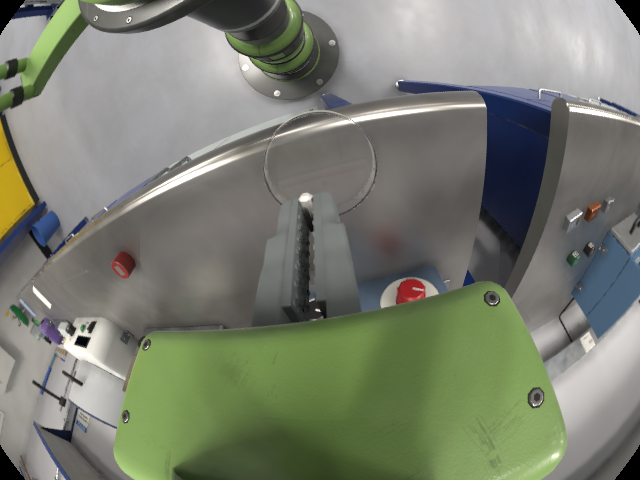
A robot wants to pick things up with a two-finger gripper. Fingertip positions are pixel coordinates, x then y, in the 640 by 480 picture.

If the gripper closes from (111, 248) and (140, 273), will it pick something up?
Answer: Yes

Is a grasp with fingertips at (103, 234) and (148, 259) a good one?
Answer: No

